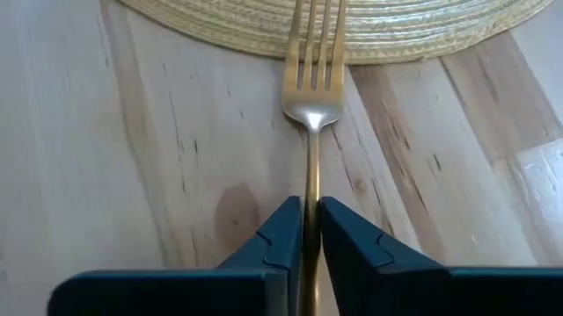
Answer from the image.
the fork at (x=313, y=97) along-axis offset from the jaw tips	17mm
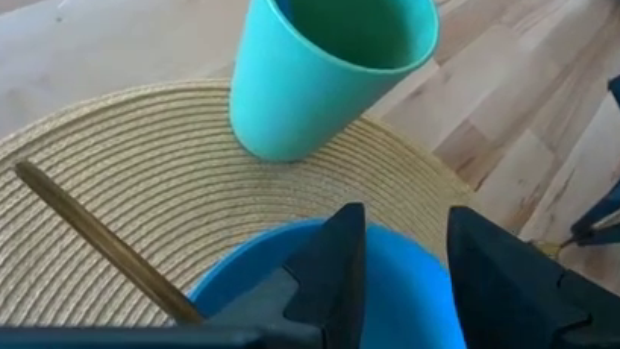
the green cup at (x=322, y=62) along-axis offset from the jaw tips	100mm
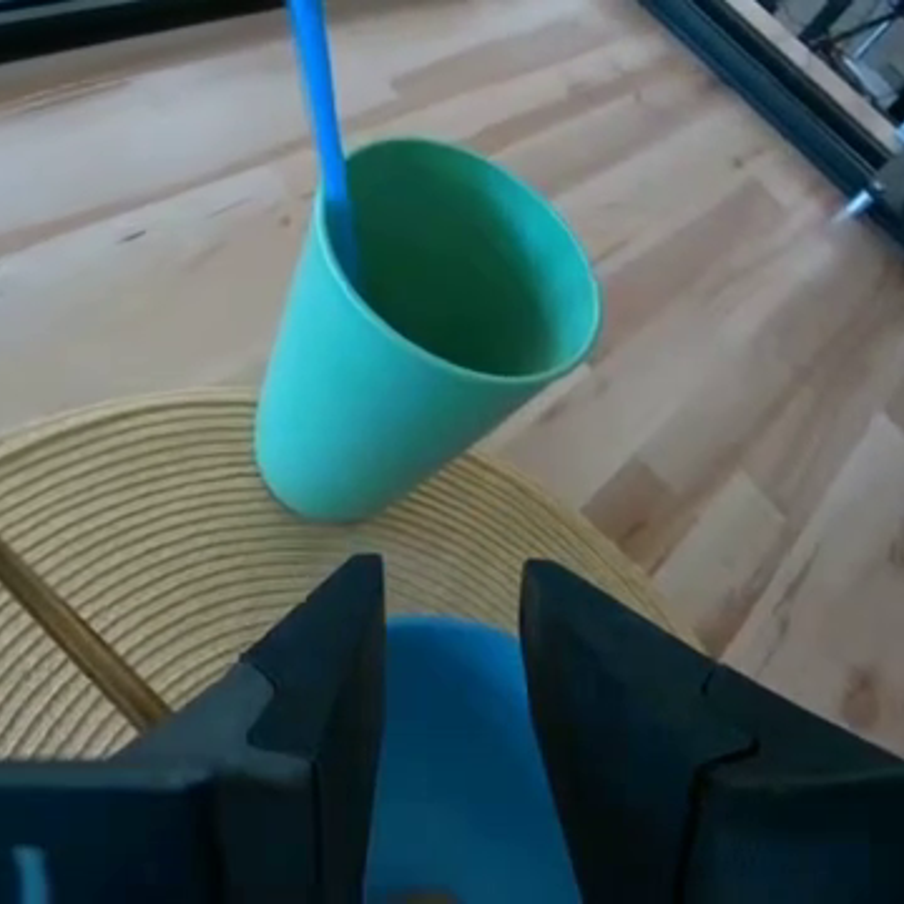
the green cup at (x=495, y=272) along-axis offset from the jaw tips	178mm
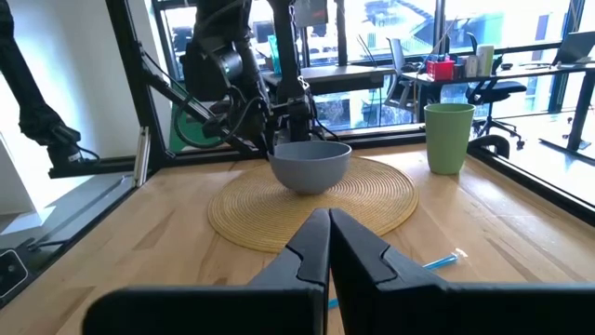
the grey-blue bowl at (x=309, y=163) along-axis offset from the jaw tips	336mm
